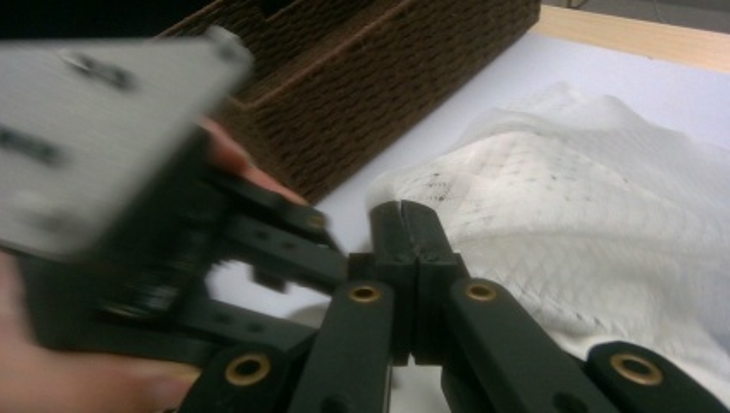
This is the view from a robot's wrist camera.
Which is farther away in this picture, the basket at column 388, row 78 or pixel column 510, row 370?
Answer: the basket at column 388, row 78
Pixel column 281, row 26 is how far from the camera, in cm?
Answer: 50 cm
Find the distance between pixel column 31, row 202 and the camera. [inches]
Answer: 2 in
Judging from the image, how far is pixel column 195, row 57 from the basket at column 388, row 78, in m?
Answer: 0.29 m
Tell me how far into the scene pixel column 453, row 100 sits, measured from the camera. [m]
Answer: 0.40 m
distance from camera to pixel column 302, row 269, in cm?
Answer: 12 cm
